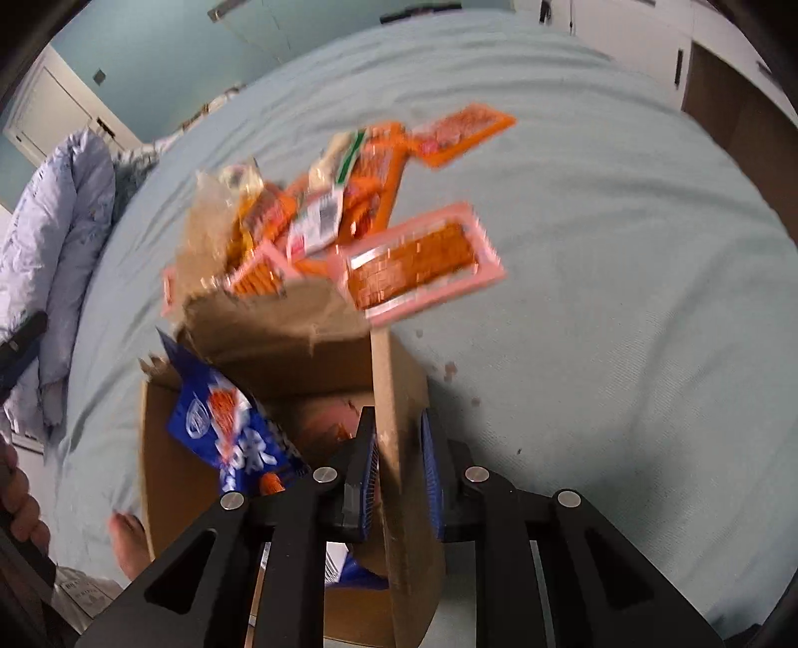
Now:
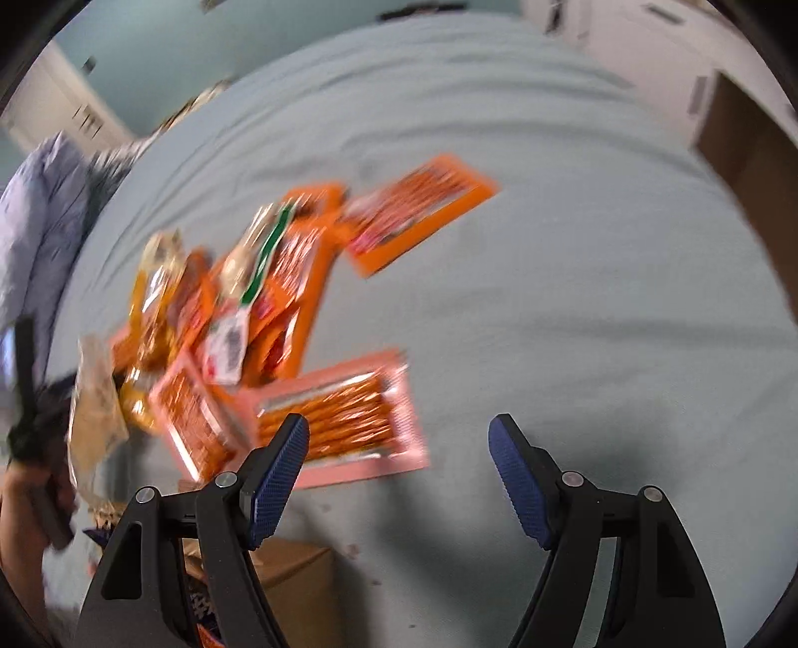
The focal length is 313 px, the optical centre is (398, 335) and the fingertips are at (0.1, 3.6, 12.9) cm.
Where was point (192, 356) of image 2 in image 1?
[273, 245]
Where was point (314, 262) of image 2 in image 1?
[391, 162]
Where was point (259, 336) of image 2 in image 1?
[350, 208]
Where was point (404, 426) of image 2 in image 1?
[482, 250]
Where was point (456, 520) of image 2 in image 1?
[538, 321]
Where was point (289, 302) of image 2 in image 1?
[374, 186]
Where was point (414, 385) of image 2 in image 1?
[484, 225]
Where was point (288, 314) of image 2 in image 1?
[373, 195]
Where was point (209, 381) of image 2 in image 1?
[293, 258]
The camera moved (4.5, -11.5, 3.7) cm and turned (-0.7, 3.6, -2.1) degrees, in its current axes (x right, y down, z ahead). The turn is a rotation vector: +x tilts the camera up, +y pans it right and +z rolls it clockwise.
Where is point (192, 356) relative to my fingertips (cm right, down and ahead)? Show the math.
Same point in image 1: (273, 245)
Lens distortion: too large to triangulate
Depth by eye ≈ 23.2 cm
Right of the camera ≈ -18.2 cm
Down from the camera ≈ 1.8 cm
From the fingertips = (right, down, depth) − fingertips = (-18.2, 1.8, 23.2) − (0.1, 3.6, 12.9) = (-18.3, -1.8, 10.3) cm
Between the fingers? no
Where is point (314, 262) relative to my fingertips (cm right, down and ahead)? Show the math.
Same point in image 1: (391, 162)
Lens distortion: too large to triangulate
Depth by eye ≈ 23.2 cm
Right of the camera ≈ -6.5 cm
Down from the camera ≈ -5.7 cm
From the fingertips = (right, down, depth) − fingertips = (-6.5, -5.7, 23.2) − (0.1, 3.6, 12.9) = (-6.6, -9.3, 10.3) cm
Between the fingers? no
